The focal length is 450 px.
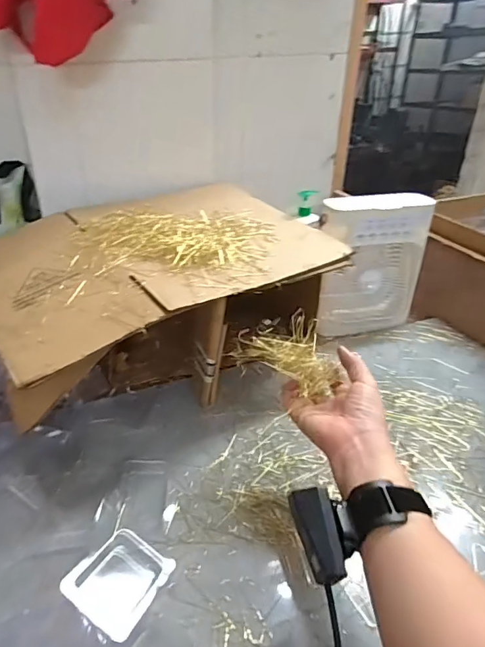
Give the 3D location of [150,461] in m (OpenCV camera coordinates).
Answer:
(-0.125, 0.184, 0.590)

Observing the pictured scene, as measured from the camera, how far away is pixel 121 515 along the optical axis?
1.700 ft

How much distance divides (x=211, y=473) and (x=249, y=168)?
2.291 feet

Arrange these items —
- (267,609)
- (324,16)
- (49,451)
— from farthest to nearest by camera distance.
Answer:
(324,16), (49,451), (267,609)

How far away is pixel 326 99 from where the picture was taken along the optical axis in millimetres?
1060

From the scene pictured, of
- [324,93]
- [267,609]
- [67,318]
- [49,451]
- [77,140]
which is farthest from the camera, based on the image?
[324,93]

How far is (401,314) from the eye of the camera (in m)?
0.927

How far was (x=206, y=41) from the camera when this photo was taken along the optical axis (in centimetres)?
78.1

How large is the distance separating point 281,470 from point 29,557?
31.2 centimetres

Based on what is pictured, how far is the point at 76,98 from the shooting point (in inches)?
27.94

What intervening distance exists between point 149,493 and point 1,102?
75.9 centimetres

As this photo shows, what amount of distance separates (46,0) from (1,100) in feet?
1.118

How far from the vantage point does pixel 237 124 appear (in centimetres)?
93.6

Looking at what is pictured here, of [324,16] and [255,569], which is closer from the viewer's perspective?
[255,569]

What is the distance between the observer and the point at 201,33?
0.769m

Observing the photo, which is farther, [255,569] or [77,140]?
[77,140]

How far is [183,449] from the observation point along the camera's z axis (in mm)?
615

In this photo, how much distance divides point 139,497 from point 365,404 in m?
0.295

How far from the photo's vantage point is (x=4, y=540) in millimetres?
469

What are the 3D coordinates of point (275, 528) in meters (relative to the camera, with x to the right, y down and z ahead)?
(0.035, 0.233, 0.520)

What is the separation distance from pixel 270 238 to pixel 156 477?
1.288 feet

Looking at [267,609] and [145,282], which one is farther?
[145,282]

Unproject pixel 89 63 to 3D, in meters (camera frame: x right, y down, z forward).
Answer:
(-0.251, -0.425, 0.696)
